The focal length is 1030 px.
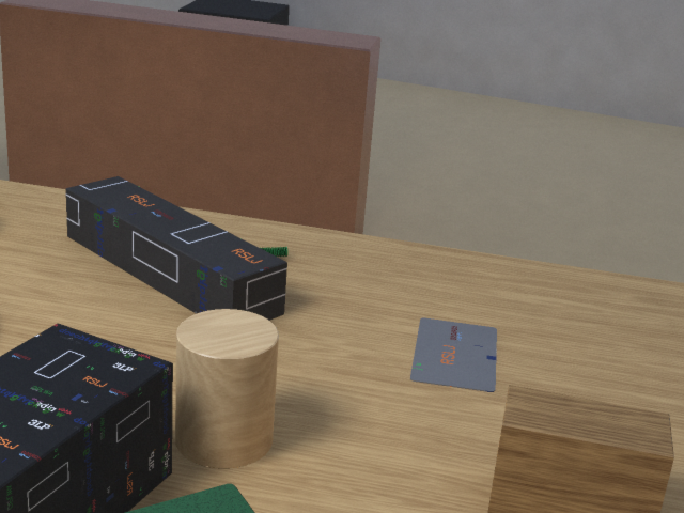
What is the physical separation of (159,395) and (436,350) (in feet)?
0.755

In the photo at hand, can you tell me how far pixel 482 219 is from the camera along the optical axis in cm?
262.2

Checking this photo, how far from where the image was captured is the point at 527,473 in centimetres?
51.4

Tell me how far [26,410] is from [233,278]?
0.219 metres

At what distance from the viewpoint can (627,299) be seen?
2.549 feet

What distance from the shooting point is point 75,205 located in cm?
78.1

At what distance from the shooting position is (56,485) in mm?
452

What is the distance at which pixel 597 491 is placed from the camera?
20.02 inches

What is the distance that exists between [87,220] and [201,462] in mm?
286

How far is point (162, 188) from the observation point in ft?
7.783

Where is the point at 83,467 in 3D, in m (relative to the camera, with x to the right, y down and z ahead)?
(-0.116, 0.095, 0.468)

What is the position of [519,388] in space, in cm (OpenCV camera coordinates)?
(9.3, 6.9, 53.8)

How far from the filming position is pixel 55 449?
444 mm

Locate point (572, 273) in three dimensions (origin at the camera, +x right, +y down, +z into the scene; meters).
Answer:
(0.183, 0.013, 0.814)

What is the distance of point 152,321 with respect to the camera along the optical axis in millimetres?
692

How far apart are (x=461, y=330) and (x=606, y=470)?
0.219 metres
